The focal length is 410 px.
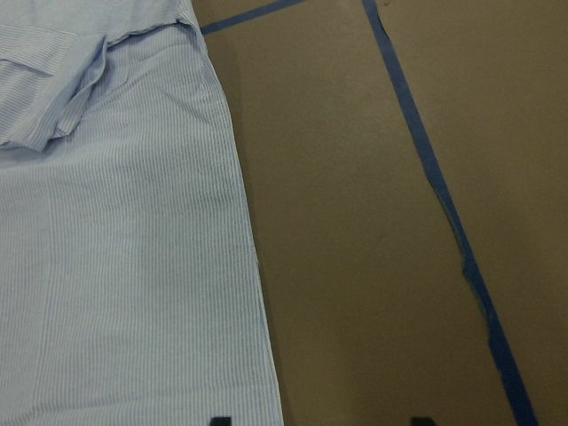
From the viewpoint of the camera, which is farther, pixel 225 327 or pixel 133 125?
pixel 133 125

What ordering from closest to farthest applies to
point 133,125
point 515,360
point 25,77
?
point 515,360, point 133,125, point 25,77

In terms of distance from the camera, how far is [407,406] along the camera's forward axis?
0.22 metres

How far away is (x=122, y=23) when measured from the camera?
1.240ft

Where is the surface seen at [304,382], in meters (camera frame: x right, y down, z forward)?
(0.011, 0.099, 0.237)

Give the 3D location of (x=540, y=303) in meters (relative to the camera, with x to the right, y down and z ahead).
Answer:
(0.141, 0.050, 0.225)

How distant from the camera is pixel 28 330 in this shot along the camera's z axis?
0.29m

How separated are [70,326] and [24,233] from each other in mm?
87

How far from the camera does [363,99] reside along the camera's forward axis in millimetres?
296

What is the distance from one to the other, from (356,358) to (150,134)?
223mm

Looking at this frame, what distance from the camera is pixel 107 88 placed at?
0.35 m

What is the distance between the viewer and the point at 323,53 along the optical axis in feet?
1.04

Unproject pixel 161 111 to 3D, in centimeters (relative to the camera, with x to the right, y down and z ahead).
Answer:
(-10.0, -8.1, 33.2)

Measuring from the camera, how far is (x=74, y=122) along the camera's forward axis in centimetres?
34.4

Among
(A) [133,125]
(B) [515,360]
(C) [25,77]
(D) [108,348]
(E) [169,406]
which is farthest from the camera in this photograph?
(C) [25,77]

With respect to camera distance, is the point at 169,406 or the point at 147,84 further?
the point at 147,84

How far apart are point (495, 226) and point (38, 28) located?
445 mm

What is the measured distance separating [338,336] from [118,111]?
25.3 centimetres

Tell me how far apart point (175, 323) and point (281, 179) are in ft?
0.39

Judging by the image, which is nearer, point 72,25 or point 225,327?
point 225,327

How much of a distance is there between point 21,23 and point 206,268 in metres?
0.34

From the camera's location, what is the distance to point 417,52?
300 millimetres

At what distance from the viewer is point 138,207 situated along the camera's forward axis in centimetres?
30.3
